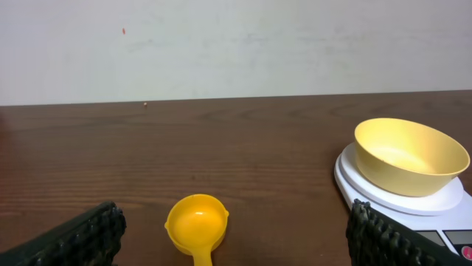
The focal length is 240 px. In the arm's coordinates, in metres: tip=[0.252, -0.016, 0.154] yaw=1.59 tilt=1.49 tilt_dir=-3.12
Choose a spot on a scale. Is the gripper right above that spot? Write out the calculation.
Scale: pixel (435, 214)
Where the gripper would land: below the picture
Gap right in the picture ≈ 0.220 m
Gap up in the picture ≈ 0.118 m
Picture right, in the arm's axes = (cos(yaw), sin(yaw)) = (cos(1.59), sin(1.59)) = (-0.019, 1.000)
Picture up, in the arm's axes = (-sin(yaw), cos(yaw)) = (-1.000, -0.019)
Move = gap right * picture right + gap up * picture up = 0.220 * (-0.019, 1.000) + 0.118 * (-1.000, -0.019) = (-0.122, 0.218) m
Goal = tip + move = (0.252, -0.016) + (-0.122, 0.218) = (0.130, 0.202) m
Distance to move = sqrt((-0.122)^2 + 0.218^2) = 0.250 m
Lined up (within 0.02 m)? 0.250 >= 0.02, so no
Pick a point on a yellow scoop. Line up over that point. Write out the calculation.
Yellow scoop: pixel (197, 219)
Where the gripper would land: below the picture
Gap right in the picture ≈ -0.048 m
Gap up in the picture ≈ 0.127 m
Picture right, in the arm's axes = (cos(yaw), sin(yaw)) = (cos(1.59), sin(1.59)) = (-0.019, 1.000)
Picture up, in the arm's axes = (-sin(yaw), cos(yaw)) = (-1.000, -0.019)
Move = gap right * picture right + gap up * picture up = -0.048 * (-0.019, 1.000) + 0.127 * (-1.000, -0.019) = (-0.126, -0.050) m
Goal = tip + move = (0.252, -0.016) + (-0.126, -0.050) = (0.126, -0.066) m
Distance to move = sqrt((-0.126)^2 + (-0.050)^2) = 0.136 m
Lined up before the move (within 0.02 m)? 0.136 >= 0.02, so no
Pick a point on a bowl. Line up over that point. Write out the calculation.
Bowl: pixel (410, 158)
Where the gripper would land: below the picture
Gap right in the picture ≈ 0.235 m
Gap up in the picture ≈ 0.197 m
Picture right, in the arm's axes = (cos(yaw), sin(yaw)) = (cos(1.59), sin(1.59)) = (-0.019, 1.000)
Picture up, in the arm's axes = (-sin(yaw), cos(yaw)) = (-1.000, -0.019)
Move = gap right * picture right + gap up * picture up = 0.235 * (-0.019, 1.000) + 0.197 * (-1.000, -0.019) = (-0.201, 0.231) m
Goal = tip + move = (0.252, -0.016) + (-0.201, 0.231) = (0.051, 0.215) m
Distance to move = sqrt((-0.201)^2 + 0.231^2) = 0.306 m
Lined up before the move (within 0.02 m)? 0.306 >= 0.02, so no
